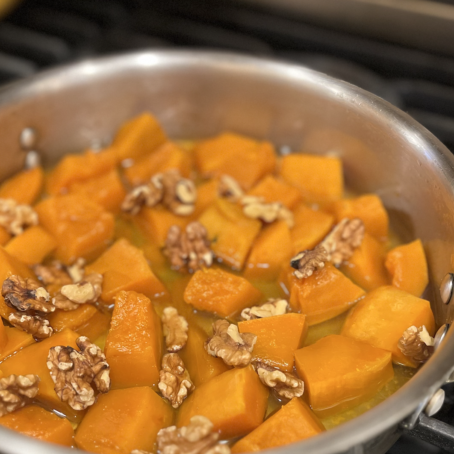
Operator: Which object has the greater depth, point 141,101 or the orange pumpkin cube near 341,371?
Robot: Point 141,101 is the farther one.
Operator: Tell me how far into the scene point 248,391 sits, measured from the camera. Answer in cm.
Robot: Looks like 41.6 cm.
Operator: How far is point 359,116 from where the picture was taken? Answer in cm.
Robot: The depth is 50.7 cm.
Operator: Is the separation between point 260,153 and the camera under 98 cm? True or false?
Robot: true
